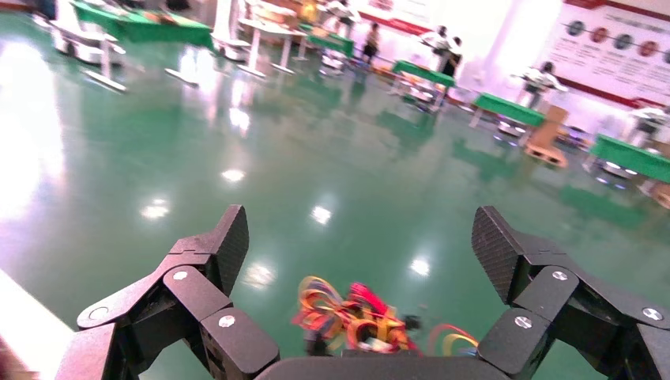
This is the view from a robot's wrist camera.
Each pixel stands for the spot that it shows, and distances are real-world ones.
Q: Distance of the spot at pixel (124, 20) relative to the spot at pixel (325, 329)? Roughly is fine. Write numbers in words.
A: Four hundred seventeen centimetres.
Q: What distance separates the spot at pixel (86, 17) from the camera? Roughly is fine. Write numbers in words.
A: Three hundred forty-two centimetres.
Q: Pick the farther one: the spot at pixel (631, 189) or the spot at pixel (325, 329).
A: The spot at pixel (631, 189).
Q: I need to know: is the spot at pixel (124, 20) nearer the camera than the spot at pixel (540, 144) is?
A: Yep.
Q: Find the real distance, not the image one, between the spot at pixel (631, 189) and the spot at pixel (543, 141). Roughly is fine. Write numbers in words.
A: One hundred thirteen centimetres.
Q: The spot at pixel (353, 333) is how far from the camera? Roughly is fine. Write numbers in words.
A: Thirty-three centimetres.
